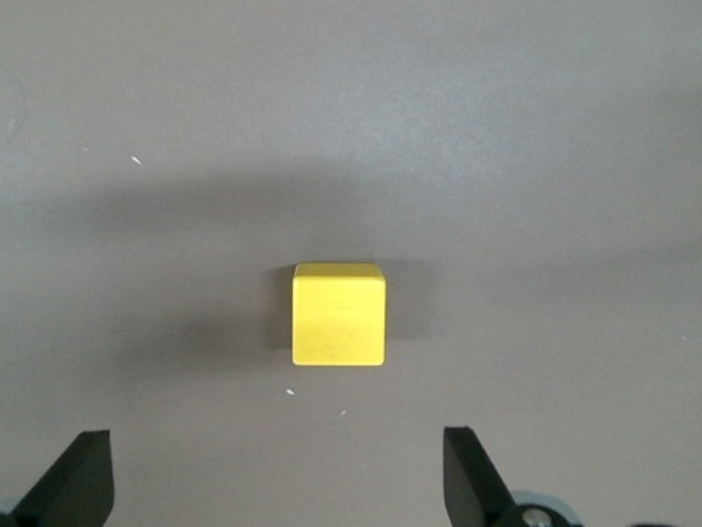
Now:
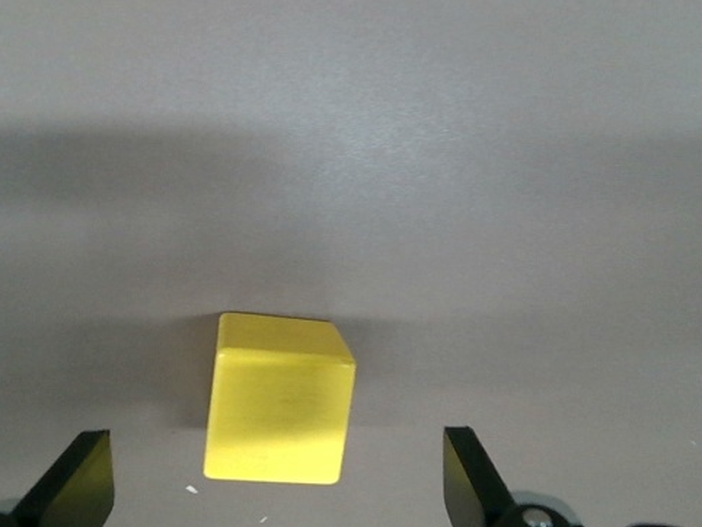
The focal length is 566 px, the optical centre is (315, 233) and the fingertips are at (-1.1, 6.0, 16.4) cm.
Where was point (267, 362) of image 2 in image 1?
[325, 283]
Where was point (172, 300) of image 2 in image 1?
[263, 258]
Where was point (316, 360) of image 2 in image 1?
[359, 279]
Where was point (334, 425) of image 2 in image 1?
[375, 322]
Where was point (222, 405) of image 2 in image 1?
[299, 314]
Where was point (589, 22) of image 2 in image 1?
[544, 20]
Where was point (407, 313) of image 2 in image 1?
[430, 254]
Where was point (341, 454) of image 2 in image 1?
[383, 342]
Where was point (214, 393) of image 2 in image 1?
[294, 307]
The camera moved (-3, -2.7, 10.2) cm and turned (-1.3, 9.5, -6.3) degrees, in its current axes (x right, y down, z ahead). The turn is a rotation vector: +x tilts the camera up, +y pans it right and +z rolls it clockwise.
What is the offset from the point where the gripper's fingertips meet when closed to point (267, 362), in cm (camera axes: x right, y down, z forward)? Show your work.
In image 1: (325, 283)
Lens distortion: small
Without the rotation = (325, 283) rotated by (1.3, -9.5, 6.3) degrees = (226, 266)
Shift in y = 266 − 362 = -96 px
Pixels from centre = 266 − 233 = 33 px
Depth = (focal length × move down − pixels from centre × move ahead) ÷ shift = (566 × (-2.7) − 33 × 10.2) ÷ (-96) = (-1528.2 − 336.6) ÷ (-96) = -1864.8 ÷ (-96) = 19.4 cm
Right of the camera = (x − centre x) × depth ÷ focal length = (267 − 315) × 19.4 ÷ 566 = -1.6 cm
Down from the camera = (y − centre y) × depth ÷ focal length = (362 − 233) × 19.4 ÷ 566 = 4.4 cm
Offset = (right, down, depth) − fingertips = (-1.6, 4.4, 19.4) − (-1.1, 6.0, 16.4) = (-0.5, -1.6, 3.0) cm
Is that point where the fingertips would close? no
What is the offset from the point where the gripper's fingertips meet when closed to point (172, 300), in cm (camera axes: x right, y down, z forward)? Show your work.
In image 1: (263, 258)
Lens distortion: small
Without the rotation = (263, 258) rotated by (1.3, -9.5, 6.3) degrees = (164, 234)
Shift in y = 234 − 300 = -66 px
Pixels from centre = 234 − 233 = 1 px
Depth = (focal length × move down − pixels from centre × move ahead) ÷ shift = (566 × (-2.7) − 1 × 10.2) ÷ (-66) = (-1528.2 − 10.2) ÷ (-66) = -1538.4 ÷ (-66) = 23.3 cm
Right of the camera = (x − centre x) × depth ÷ focal length = (172 − 315) × 23.3 ÷ 566 = -5.9 cm
Down from the camera = (y − centre y) × depth ÷ focal length = (300 − 233) × 23.3 ÷ 566 = 2.8 cm
Offset = (right, down, depth) − fingertips = (-5.9, 2.8, 23.3) − (-1.1, 6.0, 16.4) = (-4.8, -3.2, 6.9) cm
Is that point where the fingertips would close? no
